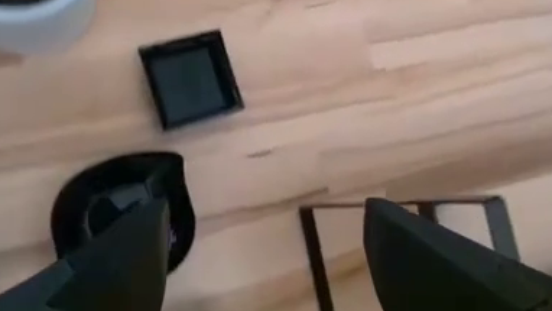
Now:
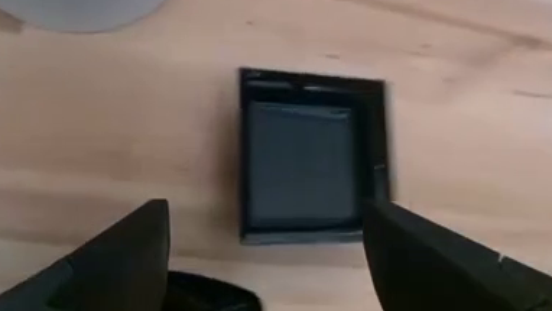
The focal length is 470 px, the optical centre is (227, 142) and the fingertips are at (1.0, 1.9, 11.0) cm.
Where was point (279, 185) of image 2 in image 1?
[178, 99]
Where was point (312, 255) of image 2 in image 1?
[204, 129]
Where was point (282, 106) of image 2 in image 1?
[168, 58]
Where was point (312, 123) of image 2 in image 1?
[187, 61]
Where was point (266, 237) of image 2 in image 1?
[177, 128]
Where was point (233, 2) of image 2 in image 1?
[125, 11]
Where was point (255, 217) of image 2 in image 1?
[169, 118]
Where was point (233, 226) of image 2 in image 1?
[159, 127]
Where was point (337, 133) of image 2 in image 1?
[202, 62]
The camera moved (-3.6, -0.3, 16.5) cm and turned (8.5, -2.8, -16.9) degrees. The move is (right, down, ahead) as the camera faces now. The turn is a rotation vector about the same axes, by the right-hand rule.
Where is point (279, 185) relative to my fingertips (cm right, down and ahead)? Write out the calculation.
Match in image 1: (178, 99)
Lens distortion: small
Without the rotation = (178, 99) rotated by (-8.5, 2.8, 16.9) degrees = (205, 159)
Disparity in x = 205 - 279 = -74 px
Pixels from centre = 205 - 227 = -22 px
Depth = (focal length × move right - pixels from centre × move ahead) / disparity = (470 × (-3.6) - (-22) × 16.5) / (-74) = (-1692 - (-363)) / (-74) = -1329 / (-74) = 18.0 cm
Right of the camera = (x - centre x) × depth / focal length = (279 - 227) × 18.0 / 470 = 2.0 cm
Down from the camera = (y - centre y) × depth / focal length = (185 - 142) × 18.0 / 470 = 1.6 cm
Offset = (right, down, depth) - fingertips = (2.0, 1.6, 18.0) - (1.0, 1.9, 11.0) = (1.0, -0.3, 7.0) cm
Between the fingers? no
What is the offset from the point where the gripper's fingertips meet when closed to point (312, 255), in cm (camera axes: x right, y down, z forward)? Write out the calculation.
Match in image 1: (204, 129)
Lens distortion: small
Without the rotation = (204, 129) rotated by (-8.5, 2.8, 16.9) degrees = (221, 195)
Disparity in x = 221 - 312 = -91 px
Pixels from centre = 221 - 227 = -6 px
Depth = (focal length × move right - pixels from centre × move ahead) / disparity = (470 × (-3.6) - (-6) × 16.5) / (-91) = (-1692 - (-99)) / (-91) = -1593 / (-91) = 17.5 cm
Right of the camera = (x - centre x) × depth / focal length = (312 - 227) × 17.5 / 470 = 3.2 cm
Down from the camera = (y - centre y) × depth / focal length = (255 - 142) × 17.5 / 470 = 4.2 cm
Offset = (right, down, depth) - fingertips = (3.2, 4.2, 17.5) - (1.0, 1.9, 11.0) = (2.2, 2.3, 6.5) cm
Between the fingers? no
